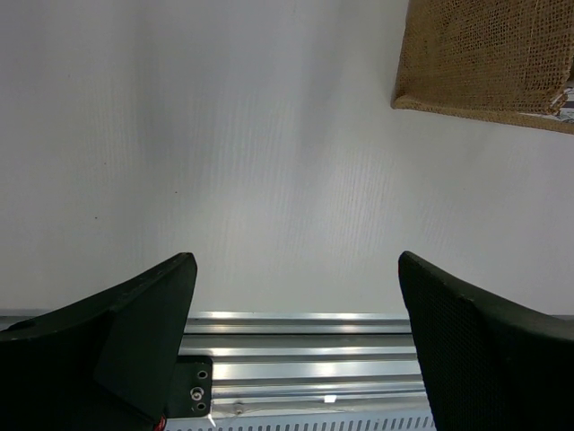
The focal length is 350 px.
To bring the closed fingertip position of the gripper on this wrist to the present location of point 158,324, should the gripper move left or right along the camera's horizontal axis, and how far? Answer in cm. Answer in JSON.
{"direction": "left", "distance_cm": 4.3}

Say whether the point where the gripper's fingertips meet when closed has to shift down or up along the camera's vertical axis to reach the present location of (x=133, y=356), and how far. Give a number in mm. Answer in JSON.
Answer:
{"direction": "down", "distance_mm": 19}

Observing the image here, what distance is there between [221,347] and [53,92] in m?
0.27

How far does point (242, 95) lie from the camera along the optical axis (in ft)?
0.94

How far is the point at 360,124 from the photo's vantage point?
309 mm

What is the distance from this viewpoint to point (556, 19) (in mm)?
162

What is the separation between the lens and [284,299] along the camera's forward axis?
35.0cm

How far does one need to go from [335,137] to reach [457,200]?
144 millimetres

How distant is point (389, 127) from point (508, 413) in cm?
27.4

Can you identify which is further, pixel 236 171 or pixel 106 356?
pixel 236 171

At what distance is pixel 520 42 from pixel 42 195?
1.134 feet

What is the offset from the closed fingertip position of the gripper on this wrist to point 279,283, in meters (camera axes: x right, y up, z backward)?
(-0.013, -0.046, -0.194)

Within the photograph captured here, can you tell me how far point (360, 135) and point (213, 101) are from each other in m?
0.13

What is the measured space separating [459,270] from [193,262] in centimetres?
32.1

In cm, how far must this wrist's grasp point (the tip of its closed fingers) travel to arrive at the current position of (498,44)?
17.0

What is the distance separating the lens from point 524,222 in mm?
371

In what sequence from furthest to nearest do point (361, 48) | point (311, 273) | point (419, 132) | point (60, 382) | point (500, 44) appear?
point (311, 273)
point (419, 132)
point (361, 48)
point (500, 44)
point (60, 382)

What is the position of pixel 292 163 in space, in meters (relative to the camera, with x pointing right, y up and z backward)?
(0.001, 0.046, -0.309)

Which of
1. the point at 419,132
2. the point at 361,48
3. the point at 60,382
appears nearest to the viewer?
the point at 60,382

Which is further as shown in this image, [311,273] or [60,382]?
[311,273]

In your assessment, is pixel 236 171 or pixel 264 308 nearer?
pixel 236 171

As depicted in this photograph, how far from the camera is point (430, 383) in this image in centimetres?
11.4

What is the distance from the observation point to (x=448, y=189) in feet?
1.13

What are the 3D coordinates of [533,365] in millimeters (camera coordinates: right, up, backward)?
(44, -27, -63)

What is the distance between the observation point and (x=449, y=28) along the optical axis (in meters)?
0.24

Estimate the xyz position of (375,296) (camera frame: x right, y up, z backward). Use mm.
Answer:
(88, -85, -368)

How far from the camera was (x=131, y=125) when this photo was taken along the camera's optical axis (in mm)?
278
